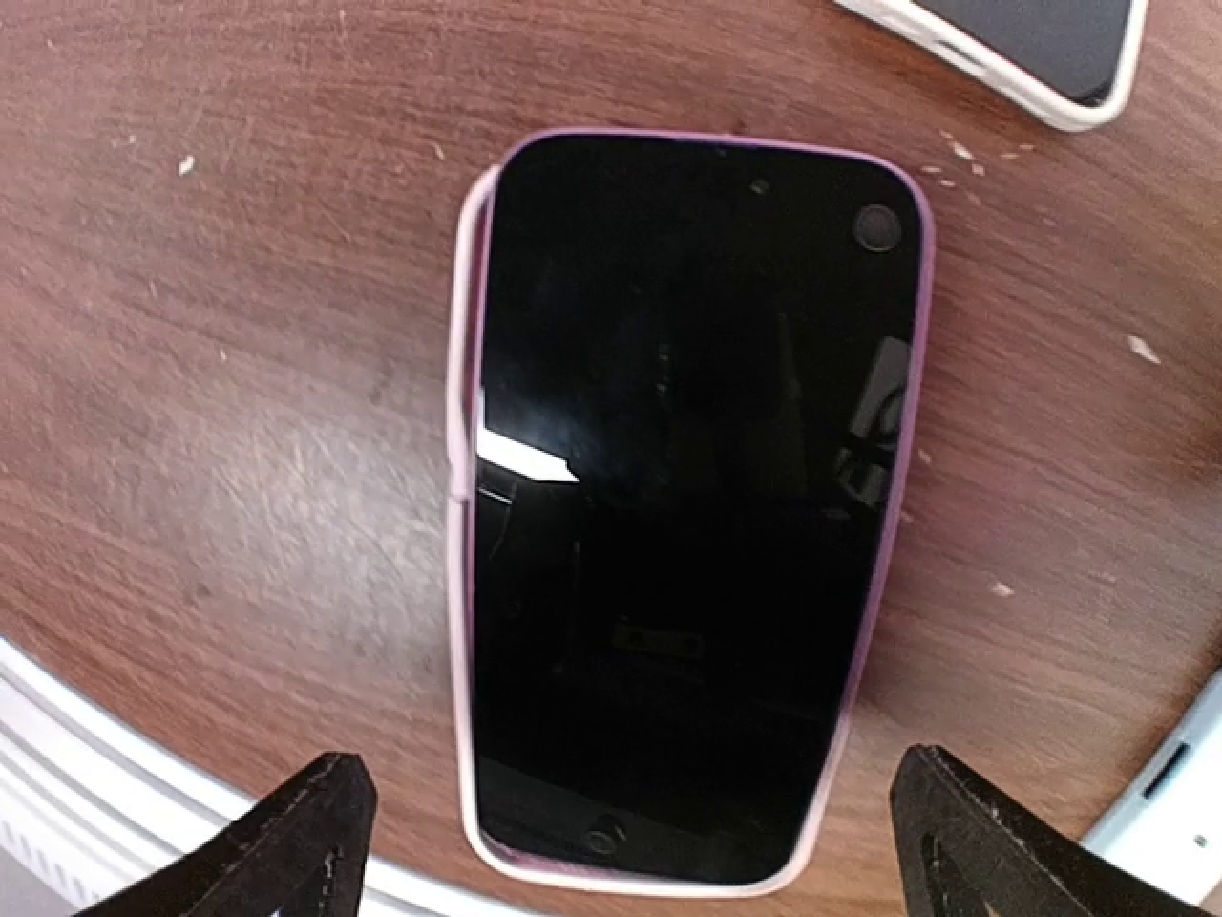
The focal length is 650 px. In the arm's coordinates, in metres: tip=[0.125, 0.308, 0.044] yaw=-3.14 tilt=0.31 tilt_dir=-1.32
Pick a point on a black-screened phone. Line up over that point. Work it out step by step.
Black-screened phone: pixel (678, 497)
Going straight down, the gripper lands at: (639, 736)
Error right in the picture ≈ 0.007 m
Error up in the picture ≈ 0.046 m
Picture right, in the arm's axes = (cos(yaw), sin(yaw)) = (cos(-3.14), sin(-3.14)) = (-1.000, -0.002)
Picture up, in the arm's axes = (-sin(yaw), cos(yaw)) = (0.002, -1.000)
Move = error right · picture right + error up · picture up = 0.007 · (-1.000, -0.002) + 0.046 · (0.002, -1.000) = (-0.007, -0.046) m
New position = tip + move = (0.125, 0.308) + (-0.007, -0.046) = (0.118, 0.262) m
Distance to move = √((-0.007)² + (-0.046)²) = 0.047 m
Already lined up (within 0.02 m)? 0.047 ≥ 0.02, so no
